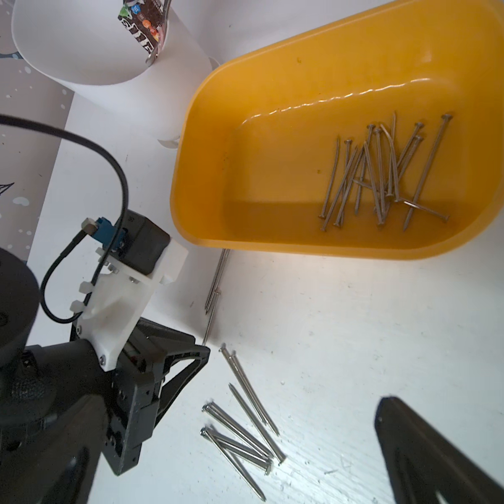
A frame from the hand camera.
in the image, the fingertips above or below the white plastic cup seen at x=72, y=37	below
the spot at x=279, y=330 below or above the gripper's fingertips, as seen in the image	above
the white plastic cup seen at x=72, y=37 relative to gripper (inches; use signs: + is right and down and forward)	-6.8, -5.5, +11.0
